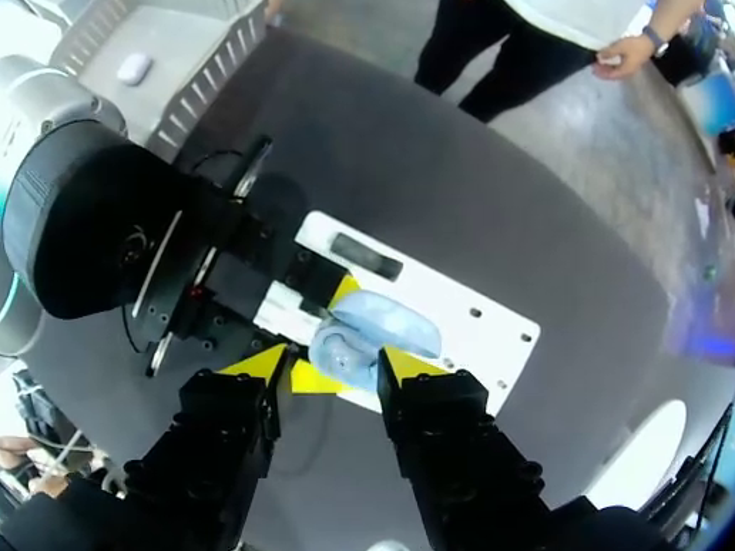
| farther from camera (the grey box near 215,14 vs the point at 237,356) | grey box near 215,14 |
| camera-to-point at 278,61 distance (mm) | 272 |
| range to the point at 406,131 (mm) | 292 |
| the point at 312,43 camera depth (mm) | 275 |
